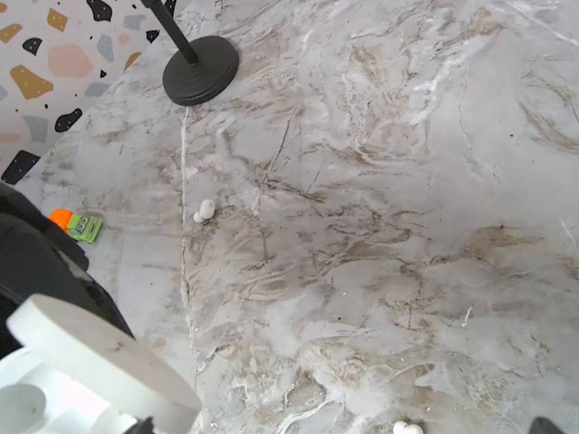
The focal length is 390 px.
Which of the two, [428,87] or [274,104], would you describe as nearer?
[428,87]

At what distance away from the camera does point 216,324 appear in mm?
404

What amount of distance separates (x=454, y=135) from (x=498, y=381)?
0.754 feet

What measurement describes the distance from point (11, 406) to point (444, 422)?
276 mm

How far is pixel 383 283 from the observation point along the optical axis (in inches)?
14.05

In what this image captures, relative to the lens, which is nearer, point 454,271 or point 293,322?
point 454,271

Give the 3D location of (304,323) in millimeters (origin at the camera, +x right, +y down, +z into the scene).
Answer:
(17, 94, 369)

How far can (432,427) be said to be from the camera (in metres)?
0.293

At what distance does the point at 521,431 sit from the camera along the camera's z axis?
0.269 meters

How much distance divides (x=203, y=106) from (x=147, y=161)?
102mm

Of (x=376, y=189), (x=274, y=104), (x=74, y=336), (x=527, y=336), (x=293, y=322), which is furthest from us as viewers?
(x=274, y=104)

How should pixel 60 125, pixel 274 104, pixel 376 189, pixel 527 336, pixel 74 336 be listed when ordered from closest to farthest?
pixel 74 336 < pixel 527 336 < pixel 376 189 < pixel 274 104 < pixel 60 125

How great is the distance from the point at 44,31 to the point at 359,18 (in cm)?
47.0

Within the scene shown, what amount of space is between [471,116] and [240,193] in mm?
270

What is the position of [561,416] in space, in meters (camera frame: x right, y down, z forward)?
(0.200, 0.137, 0.263)

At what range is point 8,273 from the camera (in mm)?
150

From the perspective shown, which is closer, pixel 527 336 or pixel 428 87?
pixel 527 336

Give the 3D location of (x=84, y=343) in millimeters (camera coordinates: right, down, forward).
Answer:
(-56, 33, 119)

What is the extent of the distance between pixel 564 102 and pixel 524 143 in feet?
0.200

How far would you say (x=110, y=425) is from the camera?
132mm

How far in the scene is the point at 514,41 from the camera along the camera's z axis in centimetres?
42.0

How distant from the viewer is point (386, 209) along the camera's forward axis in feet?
1.276

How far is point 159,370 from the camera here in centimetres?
13.4
